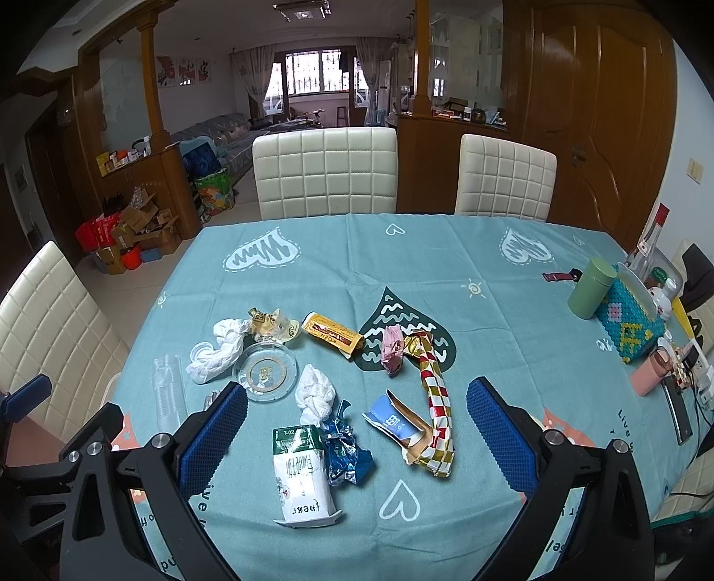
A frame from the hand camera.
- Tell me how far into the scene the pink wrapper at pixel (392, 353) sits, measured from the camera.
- Depth: 12.6 in.
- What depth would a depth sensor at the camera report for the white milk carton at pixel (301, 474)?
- Around 8.7 in.
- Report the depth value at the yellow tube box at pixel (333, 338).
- 14.2 in.
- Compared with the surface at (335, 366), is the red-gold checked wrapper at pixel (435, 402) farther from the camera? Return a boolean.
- false
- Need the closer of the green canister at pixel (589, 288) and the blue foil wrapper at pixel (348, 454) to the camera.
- The blue foil wrapper is in front.
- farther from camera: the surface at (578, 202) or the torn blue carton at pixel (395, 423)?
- The surface at (578, 202), by depth.
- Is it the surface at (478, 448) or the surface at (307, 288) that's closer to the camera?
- the surface at (478, 448)
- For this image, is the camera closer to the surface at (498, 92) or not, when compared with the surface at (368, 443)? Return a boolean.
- false
